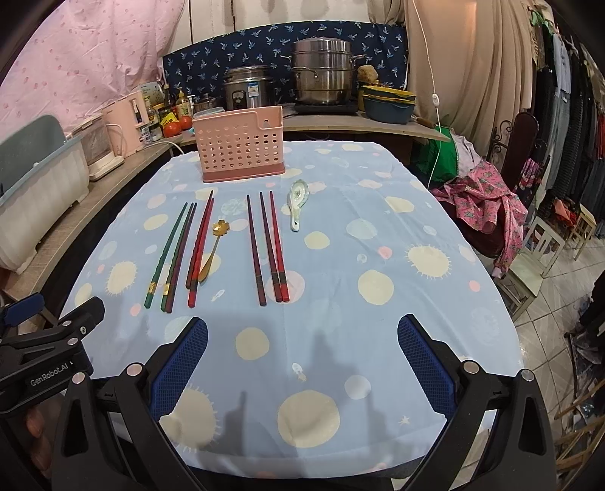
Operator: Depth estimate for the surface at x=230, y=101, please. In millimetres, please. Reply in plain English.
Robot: The depth is 900 millimeters.
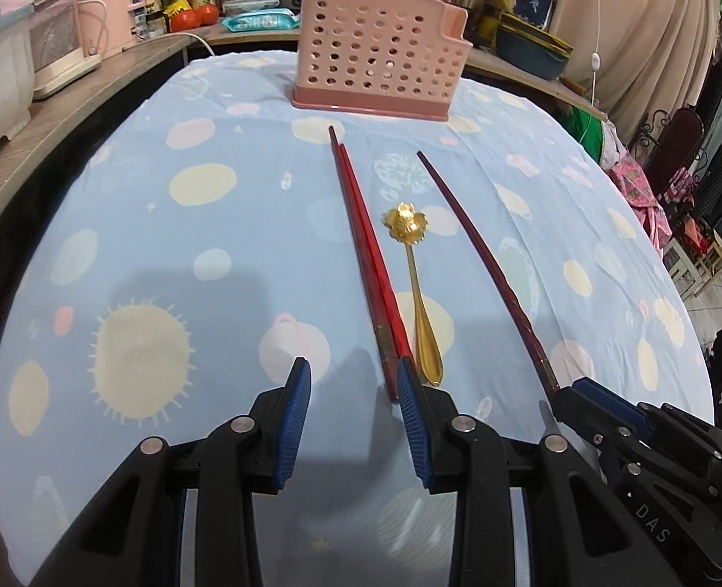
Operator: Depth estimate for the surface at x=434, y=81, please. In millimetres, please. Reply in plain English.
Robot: The depth is 282 millimeters.
